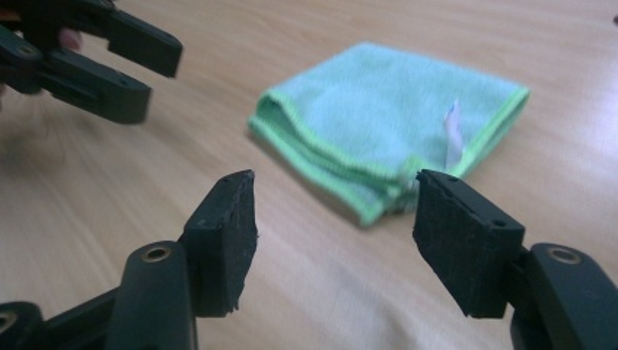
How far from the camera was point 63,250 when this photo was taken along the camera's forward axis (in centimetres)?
16.5

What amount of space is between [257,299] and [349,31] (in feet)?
0.888

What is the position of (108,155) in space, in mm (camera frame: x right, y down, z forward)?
(-136, -13, 214)

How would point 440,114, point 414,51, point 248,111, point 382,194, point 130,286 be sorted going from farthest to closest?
1. point 414,51
2. point 248,111
3. point 440,114
4. point 382,194
5. point 130,286

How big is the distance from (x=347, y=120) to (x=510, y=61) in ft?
0.540

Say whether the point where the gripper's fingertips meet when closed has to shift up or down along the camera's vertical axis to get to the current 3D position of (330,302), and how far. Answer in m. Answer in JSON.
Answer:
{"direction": "down", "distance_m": 0.049}

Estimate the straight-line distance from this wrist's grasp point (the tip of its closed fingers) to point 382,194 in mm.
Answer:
51

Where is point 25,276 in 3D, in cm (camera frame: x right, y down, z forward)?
(-14.0, 5.1, 15.6)

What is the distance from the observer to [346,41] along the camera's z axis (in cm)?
29.9

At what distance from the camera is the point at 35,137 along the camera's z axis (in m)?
0.234

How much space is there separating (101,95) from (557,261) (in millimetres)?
172

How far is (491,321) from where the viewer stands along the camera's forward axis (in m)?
0.126

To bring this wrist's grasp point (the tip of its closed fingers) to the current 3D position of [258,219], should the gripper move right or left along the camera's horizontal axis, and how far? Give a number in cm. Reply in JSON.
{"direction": "left", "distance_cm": 3.5}

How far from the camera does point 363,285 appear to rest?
0.140 metres

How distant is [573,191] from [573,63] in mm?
144

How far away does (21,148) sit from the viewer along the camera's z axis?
228 millimetres

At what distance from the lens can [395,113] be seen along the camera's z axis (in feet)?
0.627

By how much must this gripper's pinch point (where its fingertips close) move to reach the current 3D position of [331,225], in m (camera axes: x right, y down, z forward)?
(0.003, 0.019, 0.050)

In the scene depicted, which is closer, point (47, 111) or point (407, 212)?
point (407, 212)

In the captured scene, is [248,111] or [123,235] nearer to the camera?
[123,235]

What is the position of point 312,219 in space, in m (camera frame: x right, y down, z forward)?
(0.002, 0.023, 0.166)

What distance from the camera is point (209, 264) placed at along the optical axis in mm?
66

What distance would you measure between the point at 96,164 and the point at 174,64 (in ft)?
0.281

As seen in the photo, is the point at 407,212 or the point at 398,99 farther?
the point at 398,99

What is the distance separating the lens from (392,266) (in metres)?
0.145

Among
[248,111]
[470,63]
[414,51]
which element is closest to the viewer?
[248,111]

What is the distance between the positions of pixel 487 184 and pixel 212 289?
15.9 cm
